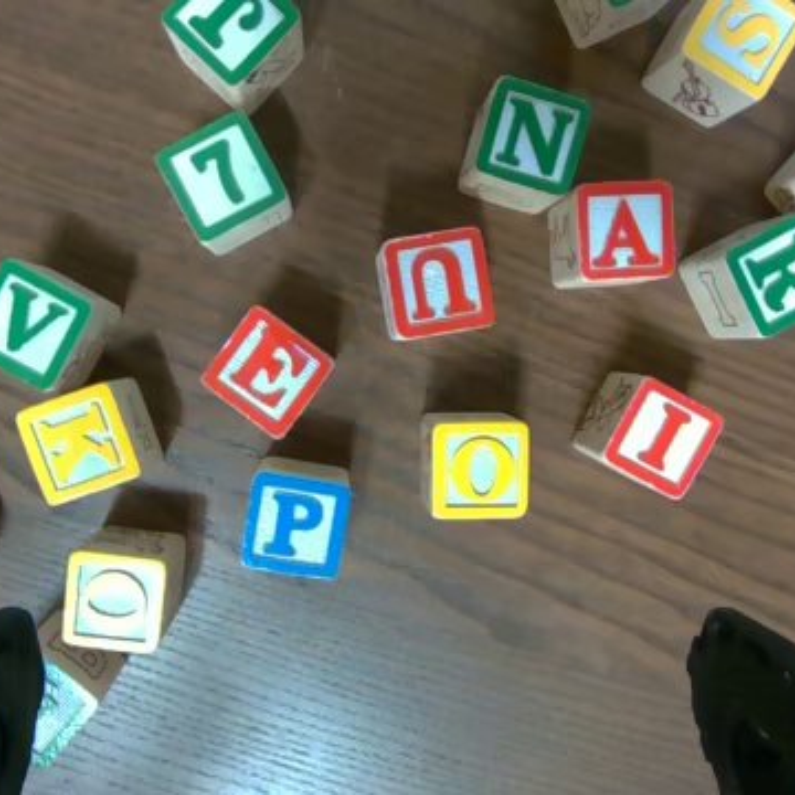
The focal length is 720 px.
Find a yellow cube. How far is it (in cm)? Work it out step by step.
Location: (87, 431)
Edge pixels: (29, 462), (148, 420)
Apparent span = √((148 − 29)² + (462 − 420)²) = 126 px
Actual span ≈ 3.7 cm
Depth = focal length × actual span ÷ apparent span = 720 × 3.7 ÷ 126 = 21.1 cm
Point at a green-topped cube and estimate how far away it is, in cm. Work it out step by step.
Location: (215, 166)
Edge pixels: (181, 208), (270, 160)
Apparent span = √((270 − 181)² + (208 − 160)²) = 101 px
Actual span ≈ 3.0 cm
Depth = focal length × actual span ÷ apparent span = 720 × 3.0 ÷ 101 = 21.4 cm
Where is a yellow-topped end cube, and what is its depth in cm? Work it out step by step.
Location: (475, 442)
Edge pixels: (475, 414), (475, 517)
Apparent span = 517 − 414 = 103 px
Actual span ≈ 3.2 cm
Depth = focal length × actual span ÷ apparent span = 720 × 3.2 ÷ 103 = 22.4 cm
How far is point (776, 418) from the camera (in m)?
0.253
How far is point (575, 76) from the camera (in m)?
0.241
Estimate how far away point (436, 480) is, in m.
0.219
